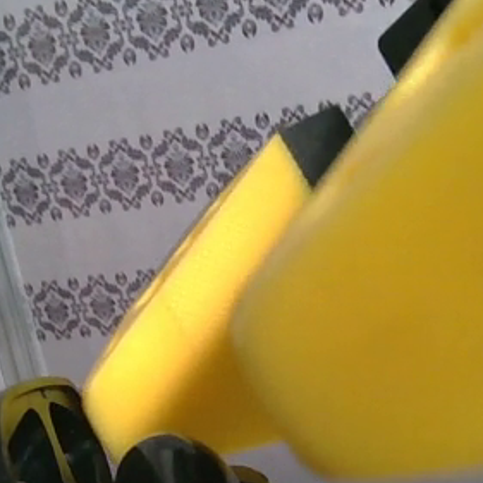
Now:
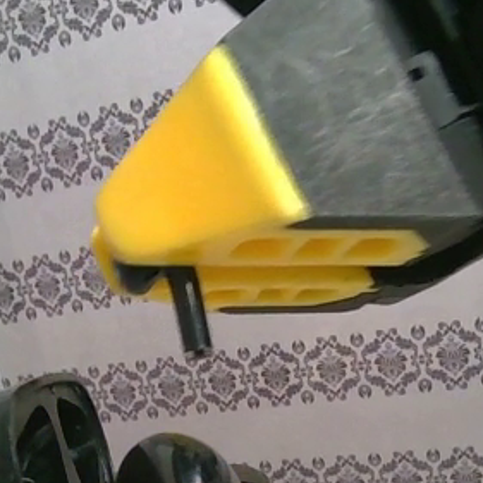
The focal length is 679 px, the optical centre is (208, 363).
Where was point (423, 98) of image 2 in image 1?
out of view
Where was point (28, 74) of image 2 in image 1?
out of view
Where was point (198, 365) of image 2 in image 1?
hidden
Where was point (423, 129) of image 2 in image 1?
out of view
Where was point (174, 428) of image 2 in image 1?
hidden
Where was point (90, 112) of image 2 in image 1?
out of view
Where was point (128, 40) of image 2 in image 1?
out of view
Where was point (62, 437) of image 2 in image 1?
on the gripper
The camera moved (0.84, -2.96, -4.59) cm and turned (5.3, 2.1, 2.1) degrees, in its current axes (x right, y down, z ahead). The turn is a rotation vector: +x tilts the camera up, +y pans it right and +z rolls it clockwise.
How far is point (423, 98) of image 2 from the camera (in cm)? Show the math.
In image 1: out of view, so can't triangulate
Depth ≈ 12.6 cm
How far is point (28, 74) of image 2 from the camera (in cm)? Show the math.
In image 1: out of view, so can't triangulate
Depth ≈ 69.4 cm
